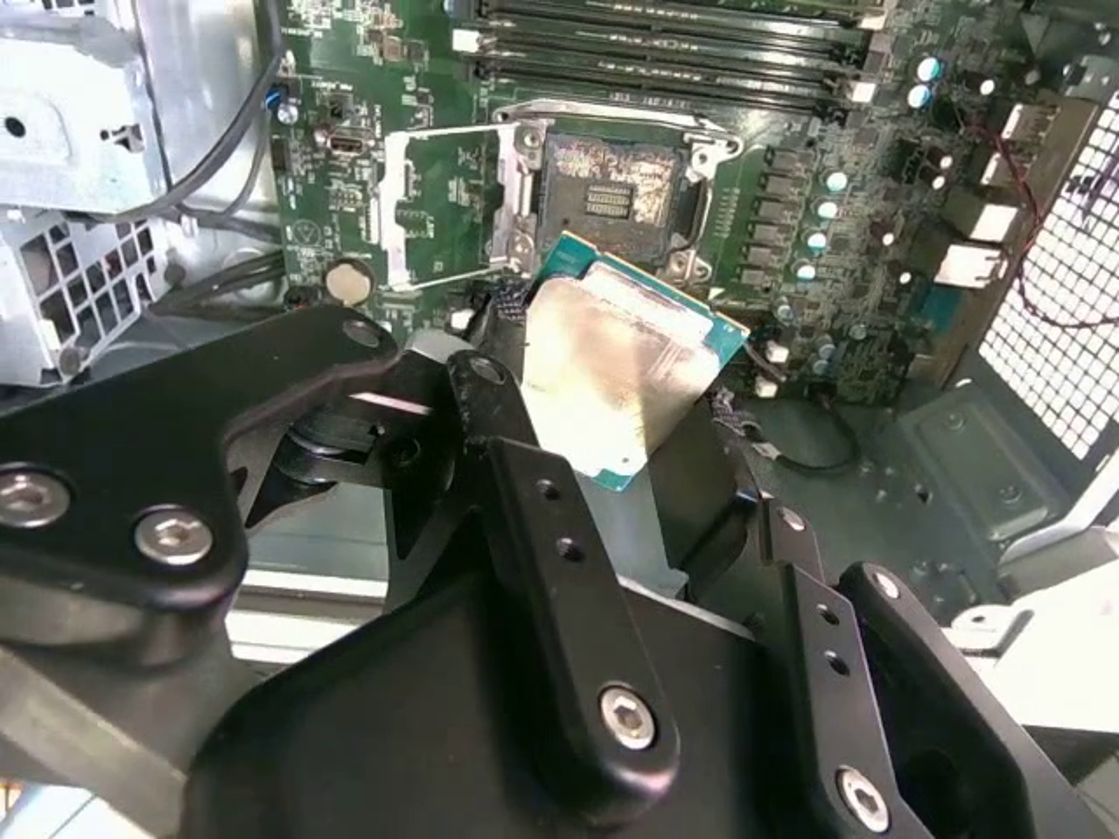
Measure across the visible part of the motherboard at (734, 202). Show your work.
Physical size ≈ 30.4 cm
Edge pixels: (280, 202), (1020, 202)
Size in the image = 1020 - 280 = 740 px
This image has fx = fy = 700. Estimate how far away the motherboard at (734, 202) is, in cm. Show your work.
Depth = focal length × physical size / size in the image = 700 × 30.4 / 740 = 28.8 cm
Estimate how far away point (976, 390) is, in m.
0.29
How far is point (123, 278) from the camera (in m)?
0.30
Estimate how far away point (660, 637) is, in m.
0.08
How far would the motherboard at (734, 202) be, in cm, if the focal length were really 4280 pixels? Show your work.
Depth = focal length × physical size / size in the image = 4280 × 30.4 / 740 = 175.8 cm
